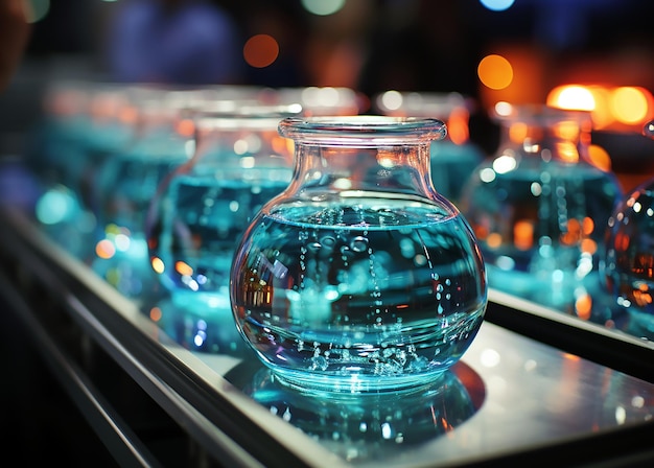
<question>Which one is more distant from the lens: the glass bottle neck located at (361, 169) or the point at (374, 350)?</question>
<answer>The glass bottle neck located at (361, 169).</answer>
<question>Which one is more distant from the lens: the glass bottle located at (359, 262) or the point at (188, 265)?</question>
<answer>The point at (188, 265).</answer>
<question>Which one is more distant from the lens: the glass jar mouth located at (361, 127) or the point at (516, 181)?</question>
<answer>The point at (516, 181).</answer>
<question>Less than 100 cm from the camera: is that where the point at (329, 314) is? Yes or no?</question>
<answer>Yes.</answer>
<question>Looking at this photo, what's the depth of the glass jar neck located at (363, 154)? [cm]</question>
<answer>64.5 cm.</answer>
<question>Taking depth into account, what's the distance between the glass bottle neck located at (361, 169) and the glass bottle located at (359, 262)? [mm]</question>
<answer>100 mm.</answer>
